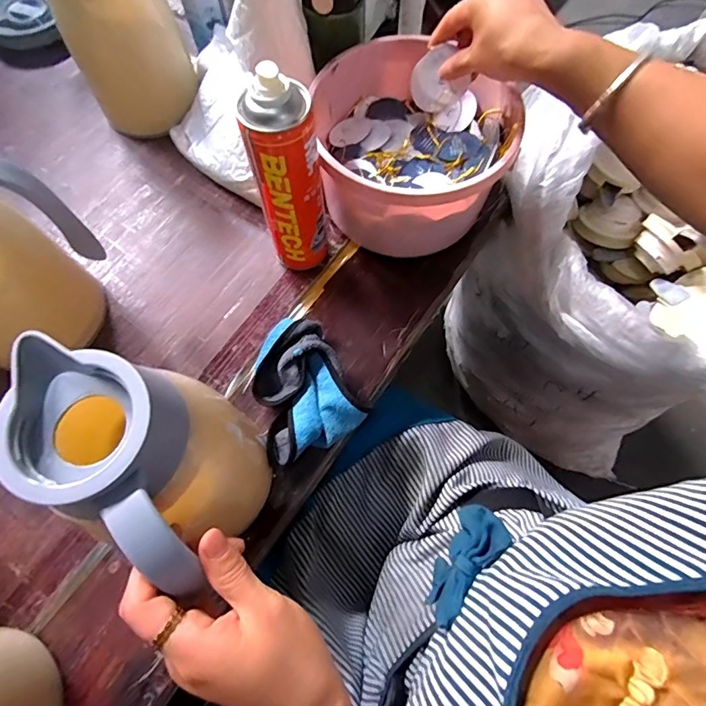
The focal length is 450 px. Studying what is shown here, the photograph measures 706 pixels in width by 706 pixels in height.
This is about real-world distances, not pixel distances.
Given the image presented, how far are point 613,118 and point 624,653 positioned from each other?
36.3cm

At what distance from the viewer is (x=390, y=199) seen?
1.432 feet

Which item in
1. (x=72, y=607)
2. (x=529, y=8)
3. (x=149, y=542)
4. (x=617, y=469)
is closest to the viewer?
(x=149, y=542)

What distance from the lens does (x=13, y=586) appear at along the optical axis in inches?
16.95

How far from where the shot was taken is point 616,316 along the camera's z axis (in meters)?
0.469

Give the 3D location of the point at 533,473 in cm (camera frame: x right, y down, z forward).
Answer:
(22.1, 14.9, 55.5)

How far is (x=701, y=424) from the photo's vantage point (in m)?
1.143

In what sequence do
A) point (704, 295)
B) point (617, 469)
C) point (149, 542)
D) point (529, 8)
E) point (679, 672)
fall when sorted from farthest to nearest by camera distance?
1. point (617, 469)
2. point (704, 295)
3. point (529, 8)
4. point (149, 542)
5. point (679, 672)

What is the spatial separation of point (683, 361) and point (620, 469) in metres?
0.828

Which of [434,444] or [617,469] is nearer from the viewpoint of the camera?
[434,444]

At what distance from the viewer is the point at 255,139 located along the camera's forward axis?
373mm

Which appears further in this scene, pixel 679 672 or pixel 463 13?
pixel 463 13

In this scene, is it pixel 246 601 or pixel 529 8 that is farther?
pixel 529 8

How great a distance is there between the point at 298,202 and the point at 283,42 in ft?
0.603

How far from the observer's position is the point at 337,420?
460 millimetres

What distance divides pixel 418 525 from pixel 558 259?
0.342 meters

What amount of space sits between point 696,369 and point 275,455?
1.412 feet

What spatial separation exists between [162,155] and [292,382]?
15.62 inches

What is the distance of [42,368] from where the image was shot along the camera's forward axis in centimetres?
27.4

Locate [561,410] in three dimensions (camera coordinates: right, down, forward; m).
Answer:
(0.376, 0.104, 0.815)

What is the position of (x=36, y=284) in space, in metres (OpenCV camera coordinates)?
(-0.306, -0.066, 0.436)

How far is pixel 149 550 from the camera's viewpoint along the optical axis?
0.776 ft

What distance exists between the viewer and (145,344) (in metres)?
0.522
